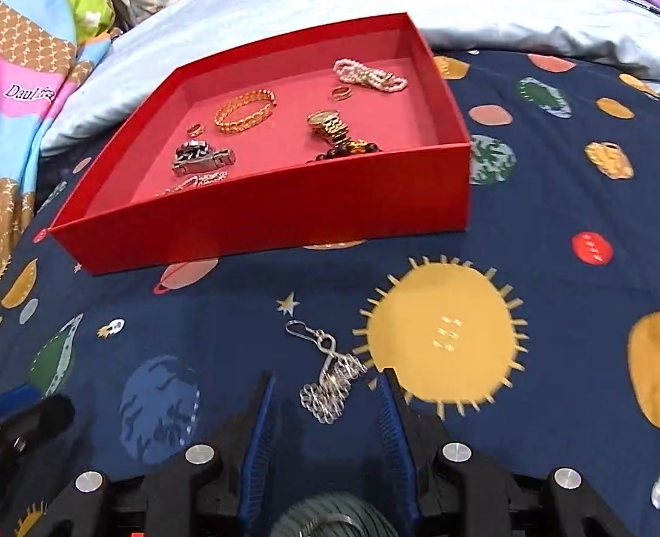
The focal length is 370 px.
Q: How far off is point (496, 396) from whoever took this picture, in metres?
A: It's 0.123 metres away.
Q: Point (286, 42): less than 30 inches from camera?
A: Yes
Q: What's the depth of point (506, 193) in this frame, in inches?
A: 7.2 inches, roughly.
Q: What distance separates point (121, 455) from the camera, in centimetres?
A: 14.1 centimetres or so.
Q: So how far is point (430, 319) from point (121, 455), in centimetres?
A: Approximately 15.5 centimetres.
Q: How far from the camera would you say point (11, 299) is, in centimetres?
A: The depth is 24.6 centimetres.
